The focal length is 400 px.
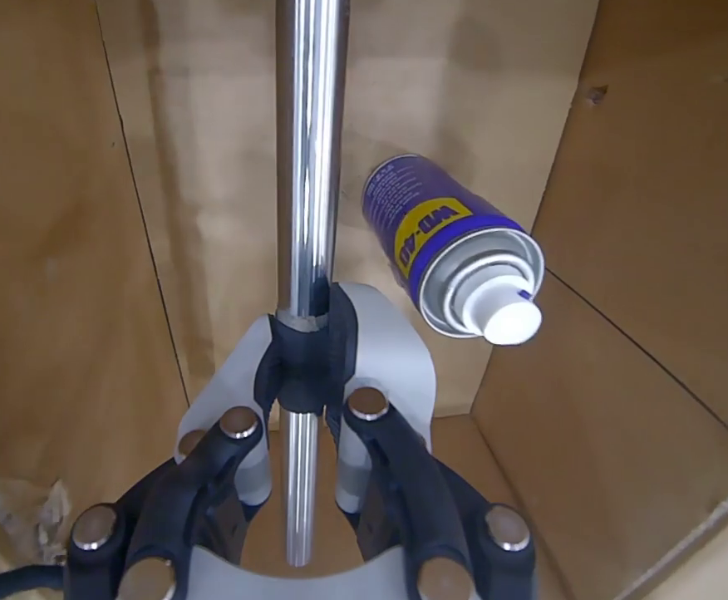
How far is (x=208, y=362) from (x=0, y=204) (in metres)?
0.185

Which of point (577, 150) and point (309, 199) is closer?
point (309, 199)

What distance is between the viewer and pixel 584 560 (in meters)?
0.214

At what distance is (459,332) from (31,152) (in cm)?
14.8

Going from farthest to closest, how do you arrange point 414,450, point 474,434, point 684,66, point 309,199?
point 474,434
point 684,66
point 309,199
point 414,450

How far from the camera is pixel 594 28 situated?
0.188m

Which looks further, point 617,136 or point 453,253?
point 617,136

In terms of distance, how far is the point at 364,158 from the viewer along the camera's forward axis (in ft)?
0.675

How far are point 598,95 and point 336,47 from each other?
0.153m

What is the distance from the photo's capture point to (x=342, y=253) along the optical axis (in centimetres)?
23.4

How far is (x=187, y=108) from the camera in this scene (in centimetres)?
17.6

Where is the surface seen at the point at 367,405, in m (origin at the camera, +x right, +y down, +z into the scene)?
(0.000, 0.024, 0.089)

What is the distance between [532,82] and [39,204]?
216 mm

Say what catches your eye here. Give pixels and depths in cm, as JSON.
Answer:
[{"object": "smooth chrome rod", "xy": [312, 105], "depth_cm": 9.8}]

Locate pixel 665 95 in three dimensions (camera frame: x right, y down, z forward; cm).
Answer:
(11.7, -7.8, 16.0)

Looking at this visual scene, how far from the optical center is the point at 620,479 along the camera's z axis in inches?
7.52

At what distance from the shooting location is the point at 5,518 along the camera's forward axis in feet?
0.285

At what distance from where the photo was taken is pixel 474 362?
29.5cm
